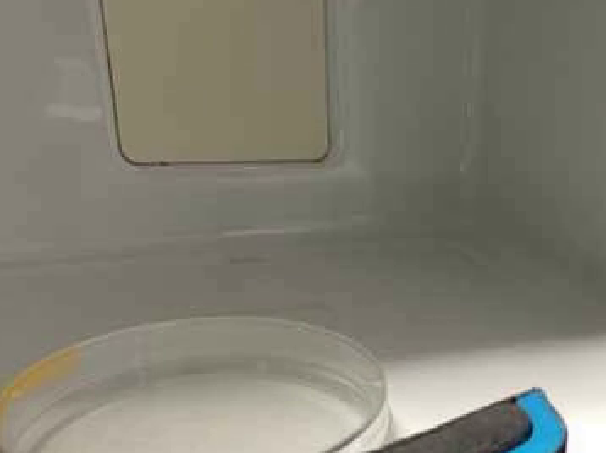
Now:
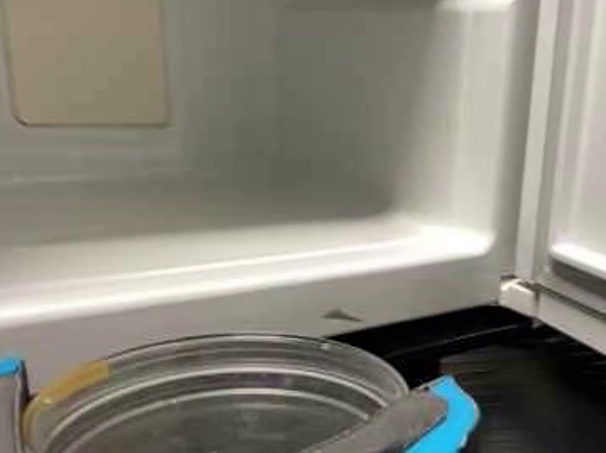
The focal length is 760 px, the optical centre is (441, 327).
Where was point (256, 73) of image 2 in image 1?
[453, 88]
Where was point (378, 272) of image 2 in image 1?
out of view
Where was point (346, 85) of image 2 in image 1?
[583, 110]
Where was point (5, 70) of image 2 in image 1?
[110, 91]
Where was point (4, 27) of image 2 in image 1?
[107, 32]
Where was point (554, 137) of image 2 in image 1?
out of view
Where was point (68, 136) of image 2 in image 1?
[193, 179]
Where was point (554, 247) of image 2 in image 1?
out of view
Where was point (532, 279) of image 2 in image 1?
out of view
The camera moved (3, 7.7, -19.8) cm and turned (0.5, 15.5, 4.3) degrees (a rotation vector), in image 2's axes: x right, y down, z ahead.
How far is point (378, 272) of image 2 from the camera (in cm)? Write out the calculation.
Same point in image 1: out of view, so can't triangulate
Depth ≈ 39.0 cm
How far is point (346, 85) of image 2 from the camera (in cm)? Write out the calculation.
Same point in image 1: (583, 110)
Lens distortion: small
With the camera's turn undone = (583, 110) rotated by (-0.5, -15.5, -4.3) degrees = (360, 117)
Parallax in y = 117 − 85 = 32 px
Pixels from centre = 117 − 327 = -210 px
Depth = (focal length × move down − pixels from centre × move ahead) ÷ parallax = (760 × 7.7 − (-210) × (-19.8)) ÷ 32 = (5852 − 4158) ÷ 32 = 1694 ÷ 32 = 52.9 cm
